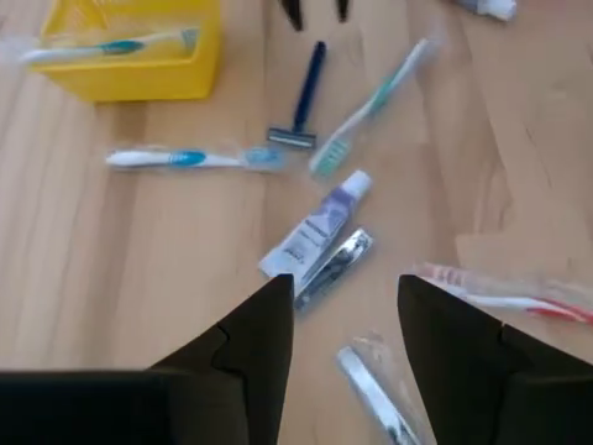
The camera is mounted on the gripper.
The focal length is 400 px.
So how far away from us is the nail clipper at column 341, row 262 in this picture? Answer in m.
Approx. 0.277 m.
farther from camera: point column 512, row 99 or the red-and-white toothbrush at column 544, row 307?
Point column 512, row 99.
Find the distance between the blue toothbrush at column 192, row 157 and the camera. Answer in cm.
Approx. 33.0 cm.
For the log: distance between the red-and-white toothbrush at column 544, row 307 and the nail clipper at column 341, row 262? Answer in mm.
Approx. 133 mm.
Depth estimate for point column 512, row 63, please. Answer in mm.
Approx. 331 mm.
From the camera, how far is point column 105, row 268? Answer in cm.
Approx. 31.5 cm.
